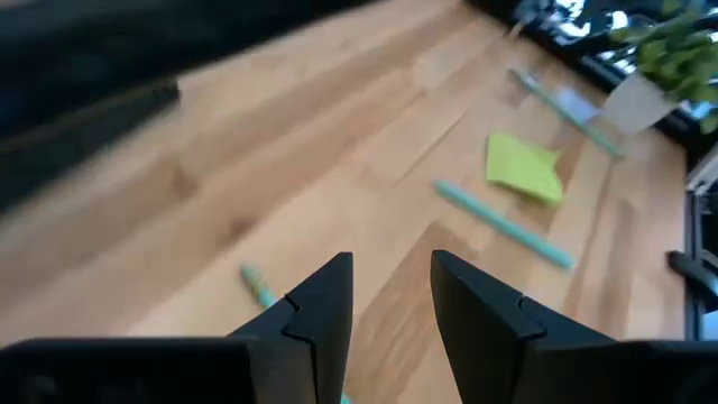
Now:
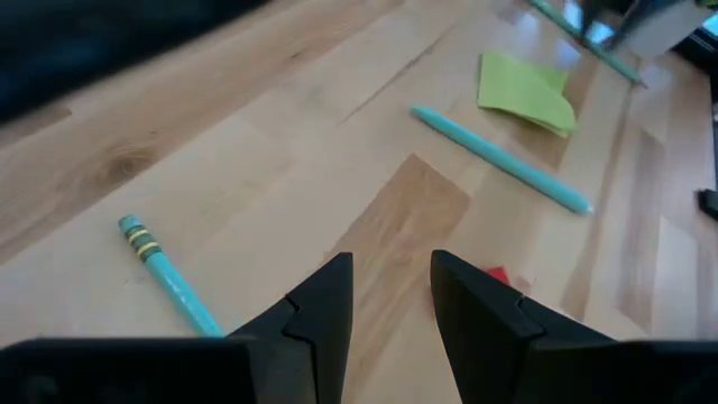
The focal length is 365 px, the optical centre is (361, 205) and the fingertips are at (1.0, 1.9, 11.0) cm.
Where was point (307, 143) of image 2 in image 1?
[361, 210]
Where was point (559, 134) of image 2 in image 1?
[549, 203]
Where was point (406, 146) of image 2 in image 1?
[430, 213]
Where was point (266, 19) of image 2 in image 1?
[329, 112]
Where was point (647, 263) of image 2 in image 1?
[620, 311]
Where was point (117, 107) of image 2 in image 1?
[233, 183]
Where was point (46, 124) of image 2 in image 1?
[188, 195]
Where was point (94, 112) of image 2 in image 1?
[219, 187]
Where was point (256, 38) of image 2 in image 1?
[322, 128]
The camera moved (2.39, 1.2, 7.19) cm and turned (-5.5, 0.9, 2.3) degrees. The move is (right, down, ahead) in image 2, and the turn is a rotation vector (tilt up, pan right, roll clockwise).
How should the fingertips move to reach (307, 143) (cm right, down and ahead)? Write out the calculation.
Match in image 1: (361, 210)
Lens distortion: small
Corrected for the turn = (361, 210) rotated by (5.5, -0.9, -2.3) degrees = (355, 175)
Disparity in x = 355 - 307 = 48 px
Pixels from centre = 355 - 361 = -6 px
Depth = (focal length * move right - pixels from centre * move ahead) / disparity = (365 * 2.39 - (-6) * 7.19) / 48 = (872.35 - (-43.14)) / 48 = 915.49 / 48 = 19.1 cm
Right of the camera = (x - centre x) * depth / focal length = (307 - 361) * 19.1 / 365 = -2.8 cm
Down from the camera = (y - centre y) * depth / focal length = (143 - 205) * 19.1 / 365 = -3.2 cm
Offset = (right, down, depth) - fingertips = (-2.8, -3.2, 19.1) - (1.0, 1.9, 11.0) = (-3.8, -5.1, 8.1) cm
Would closing now pinch that exact spot? no
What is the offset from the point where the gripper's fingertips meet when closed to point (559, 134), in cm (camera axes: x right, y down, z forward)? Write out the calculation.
Match in image 1: (549, 203)
Lens distortion: small
Corrected for the turn = (549, 203) rotated by (5.5, -0.9, -2.3) degrees = (542, 161)
Disparity in y = 161 - 134 = 27 px
Pixels from centre = 161 - 205 = -44 px
Depth = (focal length * move down - pixels from centre * move ahead) / disparity = (365 * 1.2 - (-44) * 7.19) / 27 = (438 - (-316.36)) / 27 = 754.36 / 27 = 27.9 cm
Right of the camera: about 15.3 cm
Down from the camera: about -5.5 cm
Offset = (right, down, depth) - fingertips = (15.3, -5.5, 27.9) - (1.0, 1.9, 11.0) = (14.3, -7.4, 16.9) cm
Would closing now pinch that exact spot? no
